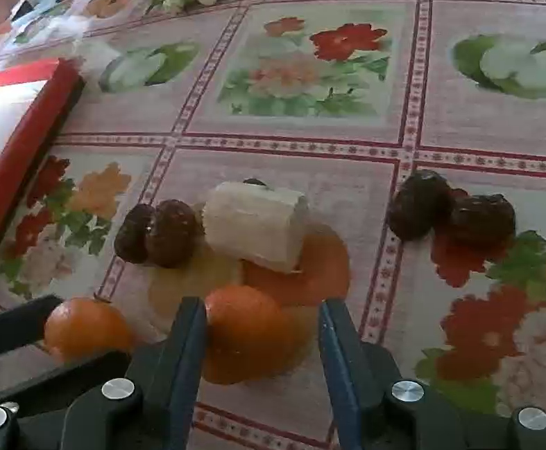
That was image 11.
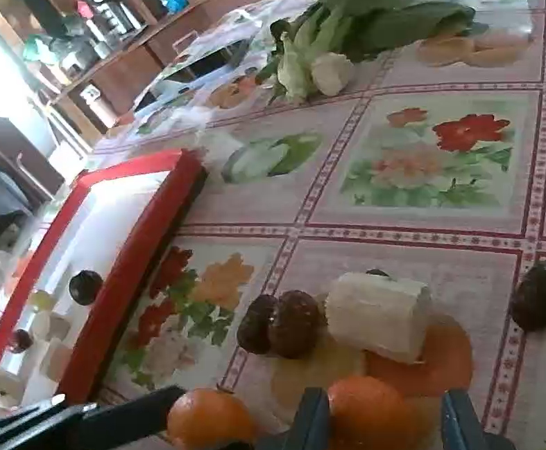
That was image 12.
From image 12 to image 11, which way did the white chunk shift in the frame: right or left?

Left.

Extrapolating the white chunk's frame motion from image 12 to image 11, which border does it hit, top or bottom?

Top.

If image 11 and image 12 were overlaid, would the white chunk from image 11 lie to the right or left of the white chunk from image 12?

Left.

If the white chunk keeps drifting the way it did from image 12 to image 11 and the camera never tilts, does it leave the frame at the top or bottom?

Top.

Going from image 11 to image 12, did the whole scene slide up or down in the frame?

Down.

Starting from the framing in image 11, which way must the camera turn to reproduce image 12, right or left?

Left.

